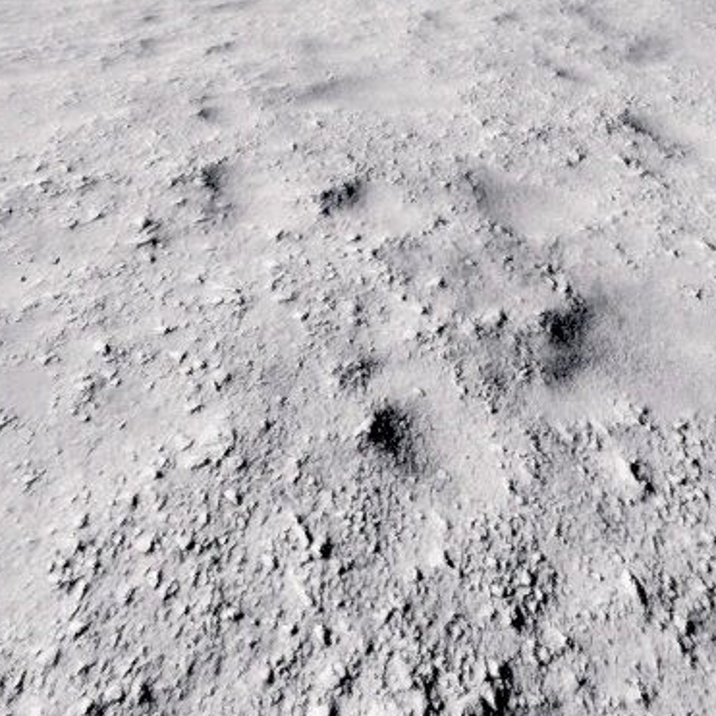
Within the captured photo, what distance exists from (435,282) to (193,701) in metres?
2.67

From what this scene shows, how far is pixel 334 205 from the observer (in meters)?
4.57

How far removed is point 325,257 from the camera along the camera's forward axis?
4037 millimetres

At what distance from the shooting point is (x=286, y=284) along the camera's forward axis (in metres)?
3.77

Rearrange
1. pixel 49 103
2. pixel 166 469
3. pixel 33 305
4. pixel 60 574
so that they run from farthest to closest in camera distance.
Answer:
pixel 49 103 → pixel 33 305 → pixel 166 469 → pixel 60 574

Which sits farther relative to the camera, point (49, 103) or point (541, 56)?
point (541, 56)

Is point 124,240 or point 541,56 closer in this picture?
point 124,240

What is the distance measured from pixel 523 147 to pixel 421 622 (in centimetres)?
455

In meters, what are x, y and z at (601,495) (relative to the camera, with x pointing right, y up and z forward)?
(1.03, -0.57, 2.92)

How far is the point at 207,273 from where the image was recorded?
378cm

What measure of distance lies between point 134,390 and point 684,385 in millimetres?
2875

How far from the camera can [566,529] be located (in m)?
2.76

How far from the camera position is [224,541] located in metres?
2.48

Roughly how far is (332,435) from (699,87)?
6368 mm

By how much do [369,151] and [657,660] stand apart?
4.21 metres

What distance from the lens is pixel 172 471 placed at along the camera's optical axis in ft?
8.78

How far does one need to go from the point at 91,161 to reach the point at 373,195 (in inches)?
92.7

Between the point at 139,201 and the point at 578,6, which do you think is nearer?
the point at 139,201

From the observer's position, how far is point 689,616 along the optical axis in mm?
2568

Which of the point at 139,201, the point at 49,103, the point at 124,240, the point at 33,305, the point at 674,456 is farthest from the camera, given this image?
the point at 49,103

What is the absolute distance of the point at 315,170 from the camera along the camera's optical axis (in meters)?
4.98

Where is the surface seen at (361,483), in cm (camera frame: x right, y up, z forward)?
(0, -53, 276)

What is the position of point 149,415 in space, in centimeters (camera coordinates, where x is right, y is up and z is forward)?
(-100, -27, 289)
